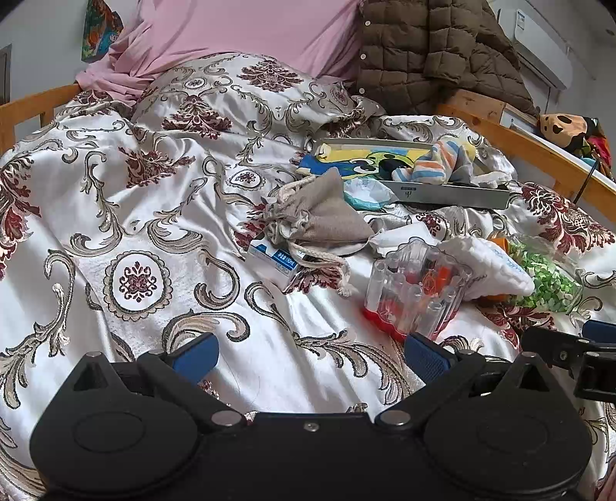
[request] Estimate the camera's range to the light blue tissue pack at column 368, row 193. [inches] Leave out the unit.
[reply] 15.9
[request] Estimate the camera's range to the cartoon cloth at column 358, row 159. [inches] Leave out the unit.
[reply] 24.0
[request] Estimate the camera's range to the beige drawstring pouch at column 323, row 216. [inches] Leave out the unit.
[reply] 12.3
[request] Estimate the camera's range to the white cloth at column 489, row 266. [inches] Leave out the unit.
[reply] 9.1
[request] Estimate the camera's range to the striped sock at column 439, row 163. [inches] Leave out the unit.
[reply] 16.3
[request] Estimate the camera's range to the wooden bed rail at column 539, row 153. [inches] Leave out the unit.
[reply] 18.3
[request] Depth reading at the grey metal tray at column 455, row 194? [inches] Leave out the unit.
[reply] 16.4
[request] From this vantage point, how far off is the small blue-white carton at column 275, row 262? [inches] Leave out the unit.
[reply] 11.4
